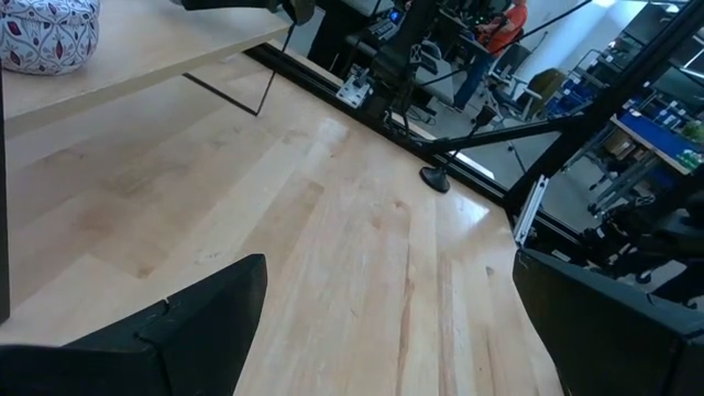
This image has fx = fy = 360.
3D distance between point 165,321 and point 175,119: 44.7 centimetres
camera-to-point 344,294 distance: 37.5 centimetres
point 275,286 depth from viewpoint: 33.9 centimetres
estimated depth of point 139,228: 31.2 centimetres
